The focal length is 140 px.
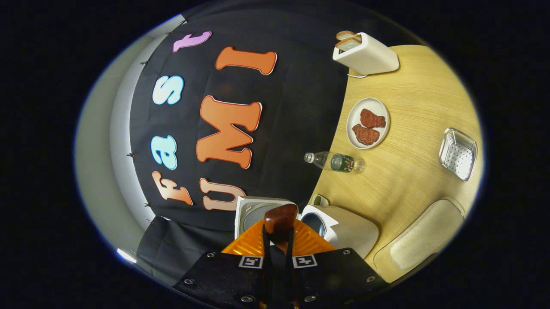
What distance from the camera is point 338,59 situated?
1.086 ft

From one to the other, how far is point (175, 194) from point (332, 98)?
122.8cm

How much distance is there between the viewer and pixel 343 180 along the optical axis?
54.5cm

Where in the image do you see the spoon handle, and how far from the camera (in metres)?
(280, 219), 0.099 metres

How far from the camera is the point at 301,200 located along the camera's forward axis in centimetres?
89.0

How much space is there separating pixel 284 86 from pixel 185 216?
4.105 ft

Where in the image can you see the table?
[412, 111]

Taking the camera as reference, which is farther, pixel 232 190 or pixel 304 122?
pixel 232 190

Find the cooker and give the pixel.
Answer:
(339, 227)

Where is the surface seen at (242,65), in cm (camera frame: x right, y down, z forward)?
(-17.4, -50.9, 51.6)

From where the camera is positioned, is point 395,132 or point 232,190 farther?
point 232,190

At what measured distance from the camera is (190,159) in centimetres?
68.0

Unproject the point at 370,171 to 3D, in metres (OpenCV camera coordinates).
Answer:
(0.319, 0.055, 0.400)

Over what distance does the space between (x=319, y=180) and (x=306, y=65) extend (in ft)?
2.366

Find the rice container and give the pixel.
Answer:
[419, 244]

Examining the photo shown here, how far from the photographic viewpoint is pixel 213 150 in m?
0.674

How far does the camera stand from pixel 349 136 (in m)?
0.507

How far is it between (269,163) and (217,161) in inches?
11.39

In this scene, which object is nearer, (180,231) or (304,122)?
(304,122)

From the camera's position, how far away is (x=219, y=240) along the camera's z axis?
0.832m

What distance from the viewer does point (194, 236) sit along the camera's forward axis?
0.790 meters
